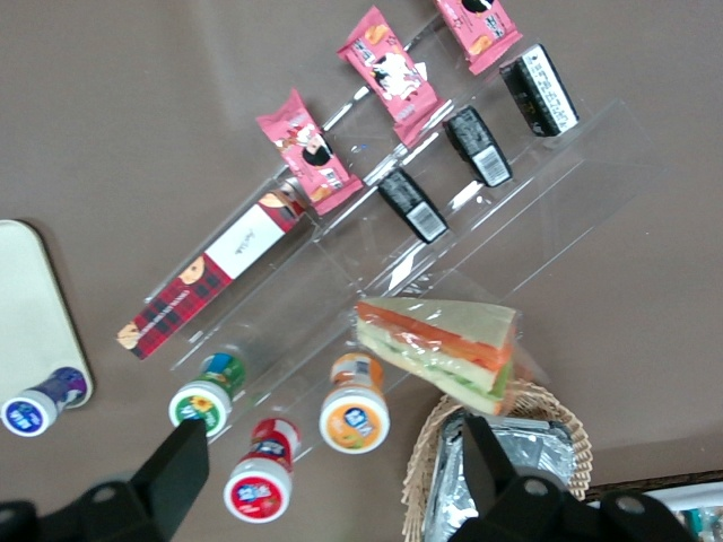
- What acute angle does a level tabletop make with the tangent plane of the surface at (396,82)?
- ~2 degrees.
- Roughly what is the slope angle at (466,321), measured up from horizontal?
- ~88 degrees.
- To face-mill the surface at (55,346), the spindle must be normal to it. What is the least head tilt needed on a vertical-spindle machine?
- ~1 degree.
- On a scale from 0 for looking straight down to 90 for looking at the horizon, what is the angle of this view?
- ~15 degrees.
